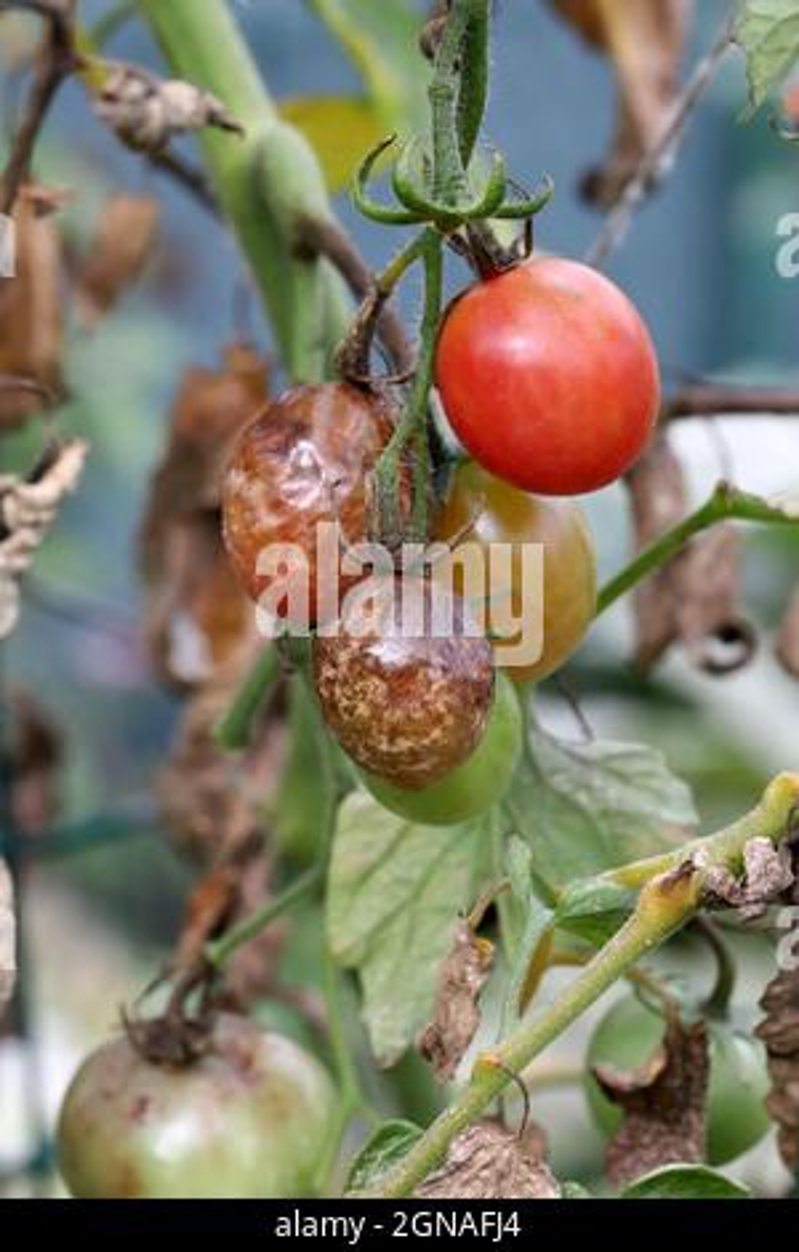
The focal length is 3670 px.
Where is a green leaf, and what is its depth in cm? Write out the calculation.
Pixel: (398, 909)
Edge pixels: (384, 1064), (406, 821)
Size in pixels = √((406 − 384)² + (1064 − 821)²) = 244 px
Actual size ≈ 3.8 cm
Distance = focal length × actual size / size in pixels = 3670 × 3.8 / 244 = 57.2 cm
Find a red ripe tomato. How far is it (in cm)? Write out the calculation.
Pixel: (549, 376)
Edge pixels: (496, 275), (605, 483)
Size in pixels = √((605 − 496)² + (483 − 275)²) = 235 px
Actual size ≈ 3.0 cm
Distance = focal length × actual size / size in pixels = 3670 × 3.0 / 235 = 46.9 cm
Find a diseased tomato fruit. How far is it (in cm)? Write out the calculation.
Pixel: (198, 1120)
Edge pixels: (59, 1136), (334, 1106)
Size in pixels = √((334 − 59)² + (1136 − 1106)²) = 277 px
Actual size ≈ 4.4 cm
Distance = focal length × actual size / size in pixels = 3670 × 4.4 / 277 = 58.3 cm
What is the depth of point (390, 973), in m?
0.577
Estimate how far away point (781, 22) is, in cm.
48.4
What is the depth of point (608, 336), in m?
0.470
